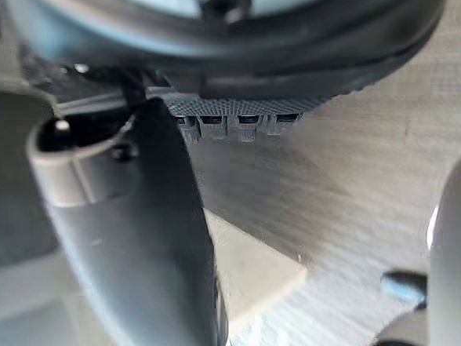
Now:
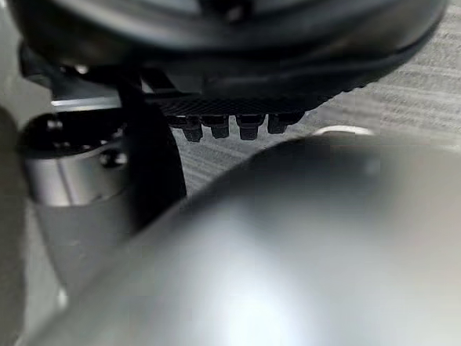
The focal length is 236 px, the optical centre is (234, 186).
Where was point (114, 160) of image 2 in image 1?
on the gripper
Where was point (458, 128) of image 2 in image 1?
[439, 90]
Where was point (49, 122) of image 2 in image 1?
on the gripper
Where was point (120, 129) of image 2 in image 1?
on the gripper
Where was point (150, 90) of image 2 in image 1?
on the gripper
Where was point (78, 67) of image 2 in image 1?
on the gripper
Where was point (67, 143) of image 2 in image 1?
on the gripper
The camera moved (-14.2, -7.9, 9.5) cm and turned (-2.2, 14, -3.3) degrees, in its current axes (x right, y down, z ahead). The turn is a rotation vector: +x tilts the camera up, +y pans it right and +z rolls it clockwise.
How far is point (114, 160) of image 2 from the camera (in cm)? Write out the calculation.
In image 1: it moves with the camera, so can't triangulate
Depth by eye ≈ 5.3 cm
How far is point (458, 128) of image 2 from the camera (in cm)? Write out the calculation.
In image 1: (439, 90)
Lens distortion: small
Corrected for the turn = (439, 90) rotated by (2.2, -14, 3.3) degrees = (360, 104)
Parallax in x = 360 − 458 = -98 px
Pixels from centre = 360 − 234 = 126 px
Depth = (focal length × move right − pixels from centre × move ahead) / parallax = (236 × (-14.2) − 126 × 9.5) / (-98) = (-3351.2 − 1197) / (-98) = -4548.2 / (-98) = 46.4 cm
